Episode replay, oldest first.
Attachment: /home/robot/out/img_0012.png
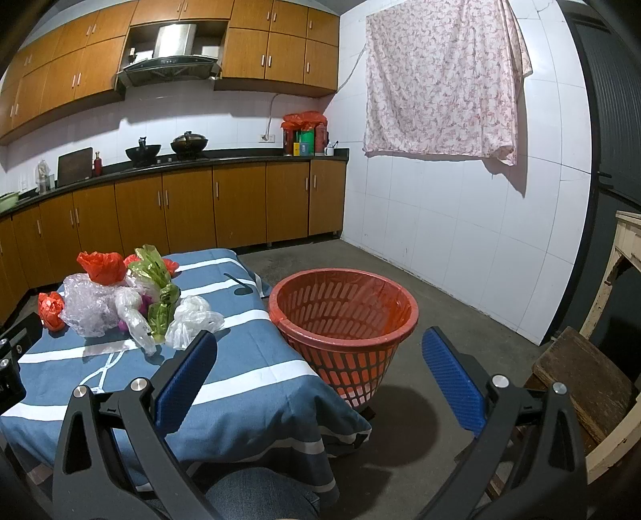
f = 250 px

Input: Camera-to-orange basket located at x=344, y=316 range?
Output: 0.59 metres.
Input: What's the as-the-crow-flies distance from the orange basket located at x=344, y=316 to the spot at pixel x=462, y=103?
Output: 1.32 metres.
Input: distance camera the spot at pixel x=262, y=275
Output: 1.60 metres.
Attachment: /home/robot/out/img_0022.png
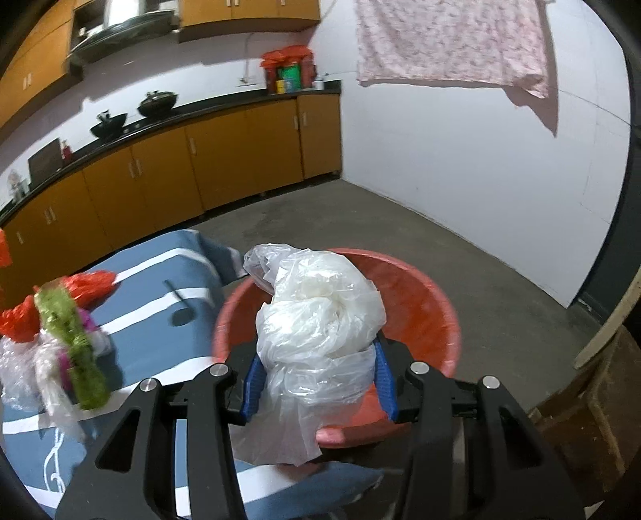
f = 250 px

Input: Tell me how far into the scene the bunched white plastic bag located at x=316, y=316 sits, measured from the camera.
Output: 0.09 metres.
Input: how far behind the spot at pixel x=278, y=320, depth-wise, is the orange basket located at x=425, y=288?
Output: 0.20 metres.
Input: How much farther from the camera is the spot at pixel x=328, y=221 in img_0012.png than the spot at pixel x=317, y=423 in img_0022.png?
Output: 2.10 metres.
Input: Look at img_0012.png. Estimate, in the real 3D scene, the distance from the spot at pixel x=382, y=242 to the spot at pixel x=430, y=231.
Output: 0.47 metres.
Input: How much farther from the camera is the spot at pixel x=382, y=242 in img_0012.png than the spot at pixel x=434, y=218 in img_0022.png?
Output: 0.53 metres.
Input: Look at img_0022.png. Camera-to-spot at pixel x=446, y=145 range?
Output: 1.07 metres.
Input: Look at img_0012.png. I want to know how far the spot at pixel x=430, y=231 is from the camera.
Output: 1.47 metres.
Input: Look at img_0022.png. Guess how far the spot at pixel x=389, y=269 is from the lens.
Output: 0.34 metres.
